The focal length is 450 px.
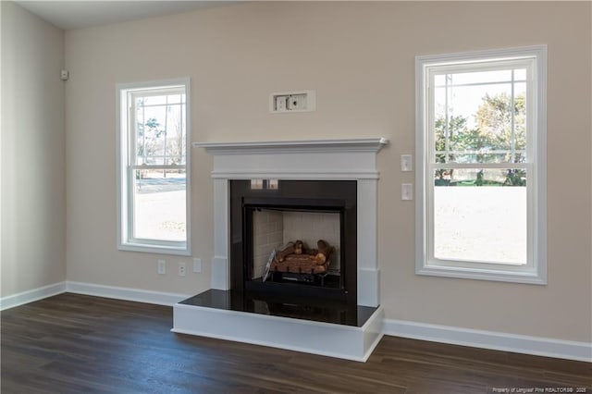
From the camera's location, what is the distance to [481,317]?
10.6ft

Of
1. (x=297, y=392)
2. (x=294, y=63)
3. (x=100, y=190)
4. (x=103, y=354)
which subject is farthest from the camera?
(x=100, y=190)

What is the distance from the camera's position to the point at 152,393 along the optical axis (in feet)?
8.31

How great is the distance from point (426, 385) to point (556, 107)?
1.98 metres

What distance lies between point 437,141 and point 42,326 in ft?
11.4

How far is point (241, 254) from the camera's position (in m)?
3.94

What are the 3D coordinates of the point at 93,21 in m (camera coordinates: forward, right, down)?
(4.43, -1.98, -1.72)

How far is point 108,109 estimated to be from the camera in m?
4.50

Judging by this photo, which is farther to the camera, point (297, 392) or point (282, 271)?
point (282, 271)

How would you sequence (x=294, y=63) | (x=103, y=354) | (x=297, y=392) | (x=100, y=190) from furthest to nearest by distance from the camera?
(x=100, y=190) → (x=294, y=63) → (x=103, y=354) → (x=297, y=392)

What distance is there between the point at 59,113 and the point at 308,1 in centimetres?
282

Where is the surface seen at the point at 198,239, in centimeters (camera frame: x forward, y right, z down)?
(414, -89, 39)

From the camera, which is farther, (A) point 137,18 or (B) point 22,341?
(A) point 137,18

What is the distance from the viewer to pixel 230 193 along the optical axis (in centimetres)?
397

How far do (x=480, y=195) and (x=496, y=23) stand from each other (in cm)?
121

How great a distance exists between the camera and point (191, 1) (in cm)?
396

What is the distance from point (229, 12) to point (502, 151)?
2.53 meters

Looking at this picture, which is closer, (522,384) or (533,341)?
(522,384)

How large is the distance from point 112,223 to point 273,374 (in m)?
2.57

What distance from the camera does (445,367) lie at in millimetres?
2867

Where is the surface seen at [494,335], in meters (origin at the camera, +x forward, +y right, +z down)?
(3.19, 1.40, 0.98)

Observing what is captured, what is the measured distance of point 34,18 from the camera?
4.39 metres

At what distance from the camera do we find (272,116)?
3.84m
